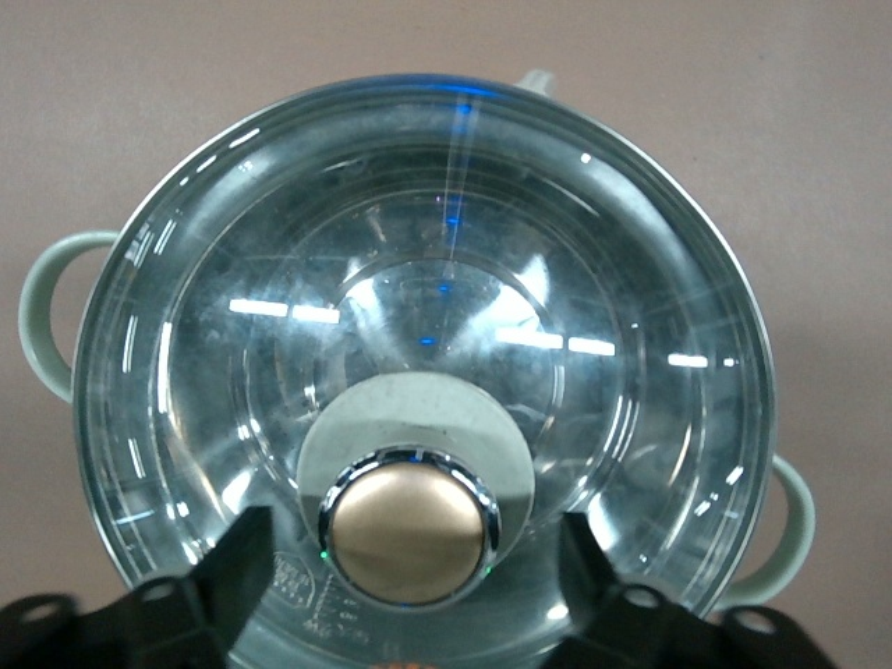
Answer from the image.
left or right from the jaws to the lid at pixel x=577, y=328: right
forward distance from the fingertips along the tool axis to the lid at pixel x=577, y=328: 4 centimetres
